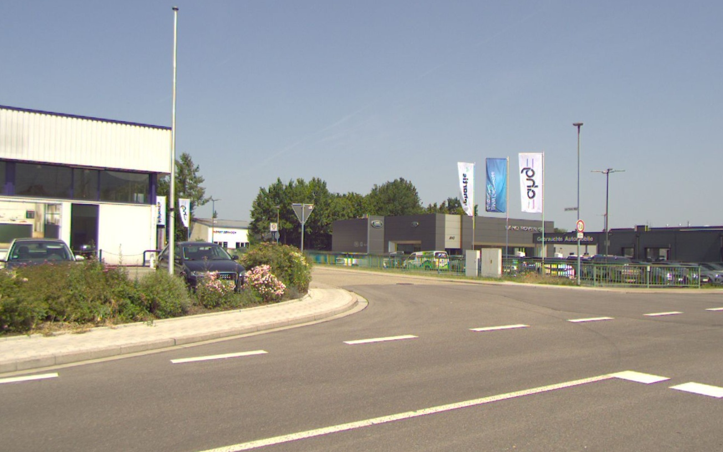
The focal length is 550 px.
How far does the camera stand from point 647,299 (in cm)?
1742

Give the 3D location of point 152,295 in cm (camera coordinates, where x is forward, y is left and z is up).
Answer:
(1085, 426, -136)

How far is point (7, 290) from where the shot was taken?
349 inches

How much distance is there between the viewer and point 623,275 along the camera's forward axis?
3002 cm

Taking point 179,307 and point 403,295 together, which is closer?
point 179,307

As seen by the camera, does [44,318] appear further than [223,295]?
No

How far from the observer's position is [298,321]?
37.0 ft

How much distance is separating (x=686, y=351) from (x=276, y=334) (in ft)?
21.1

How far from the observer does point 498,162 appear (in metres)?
37.8

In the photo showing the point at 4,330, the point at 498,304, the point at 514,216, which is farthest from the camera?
the point at 514,216

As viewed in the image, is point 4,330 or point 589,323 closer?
point 4,330

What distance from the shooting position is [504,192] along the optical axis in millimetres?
37741

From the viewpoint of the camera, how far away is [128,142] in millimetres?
24935

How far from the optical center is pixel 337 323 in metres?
11.3

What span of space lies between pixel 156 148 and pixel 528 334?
2089 centimetres

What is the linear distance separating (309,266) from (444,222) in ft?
171

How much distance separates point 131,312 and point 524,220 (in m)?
71.2

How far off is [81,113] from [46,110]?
53.1 inches

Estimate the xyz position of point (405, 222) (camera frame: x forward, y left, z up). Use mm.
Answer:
(71306, -5598, 399)

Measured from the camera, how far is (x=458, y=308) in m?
14.1

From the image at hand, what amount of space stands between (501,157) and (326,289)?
79.1 feet

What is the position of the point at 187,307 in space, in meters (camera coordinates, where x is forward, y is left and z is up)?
(11.67, 3.80, -1.71)

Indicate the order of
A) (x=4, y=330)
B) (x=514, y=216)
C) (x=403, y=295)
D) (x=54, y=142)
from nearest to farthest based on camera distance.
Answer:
1. (x=4, y=330)
2. (x=403, y=295)
3. (x=54, y=142)
4. (x=514, y=216)
